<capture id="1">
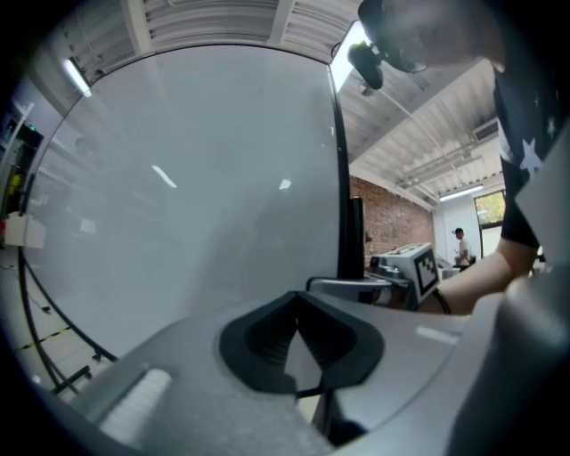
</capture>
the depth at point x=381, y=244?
177.1 centimetres
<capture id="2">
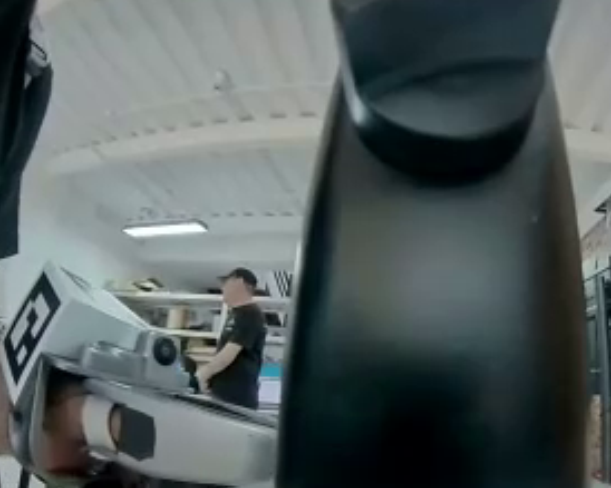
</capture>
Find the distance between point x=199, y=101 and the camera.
231.1 centimetres
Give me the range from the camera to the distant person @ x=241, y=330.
187.9 centimetres
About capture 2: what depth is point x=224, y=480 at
12.4 centimetres
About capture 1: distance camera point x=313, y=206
17.5 centimetres
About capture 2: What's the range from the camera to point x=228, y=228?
373.5 centimetres
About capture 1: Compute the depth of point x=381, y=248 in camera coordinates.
176.1 centimetres
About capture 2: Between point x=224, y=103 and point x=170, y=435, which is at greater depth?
point x=224, y=103
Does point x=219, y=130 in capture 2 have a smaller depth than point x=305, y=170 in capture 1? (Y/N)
N
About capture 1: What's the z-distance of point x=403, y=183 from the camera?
189.0 centimetres
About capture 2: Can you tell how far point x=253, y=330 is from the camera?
188.6 centimetres
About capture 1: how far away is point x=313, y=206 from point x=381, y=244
212.4 centimetres
